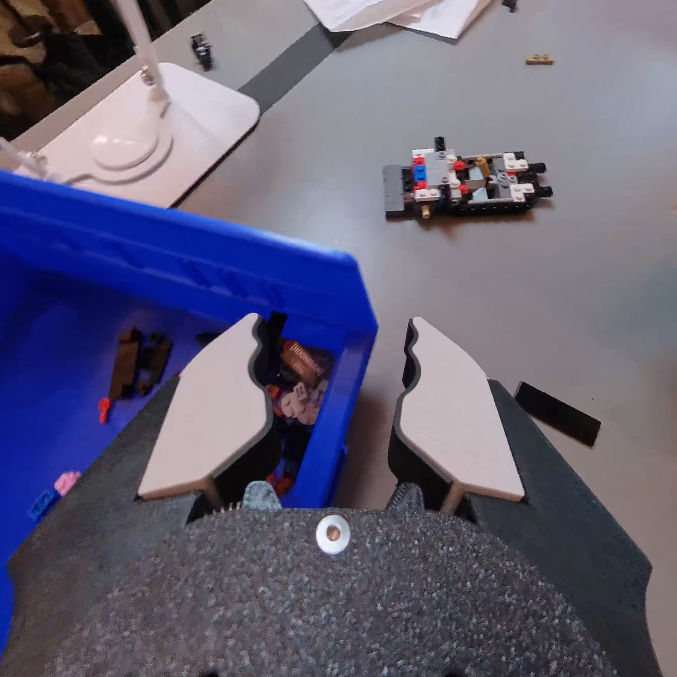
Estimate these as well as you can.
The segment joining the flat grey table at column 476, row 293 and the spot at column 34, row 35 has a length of 2771 millimeters.
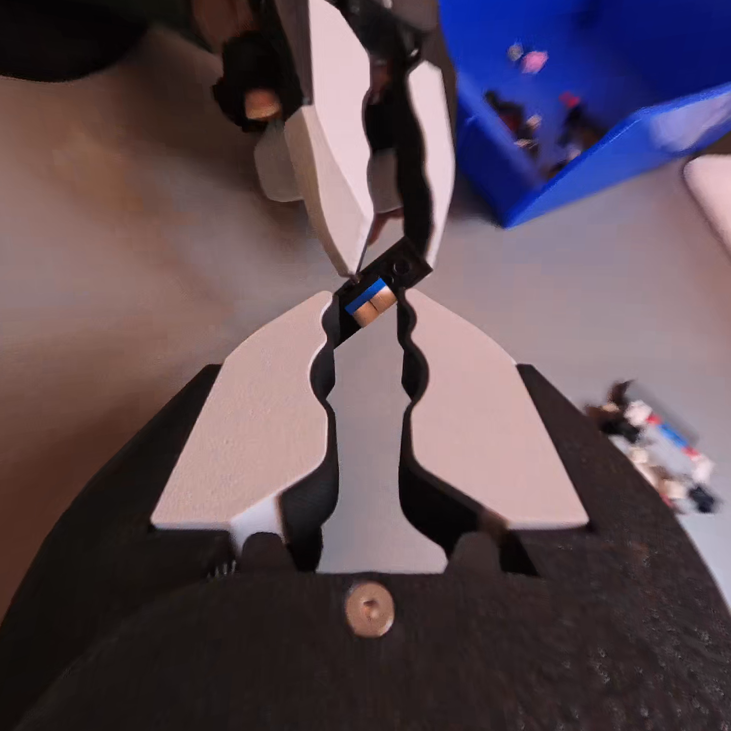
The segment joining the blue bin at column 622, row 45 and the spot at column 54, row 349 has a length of 530 millimeters.
